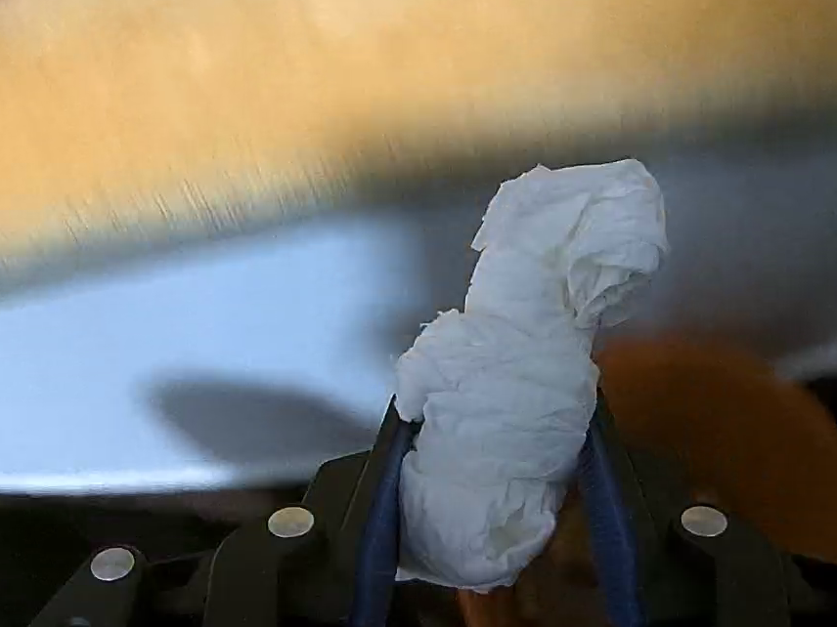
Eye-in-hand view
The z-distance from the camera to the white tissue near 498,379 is 0.099 m.
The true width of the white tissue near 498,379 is 0.033 m.
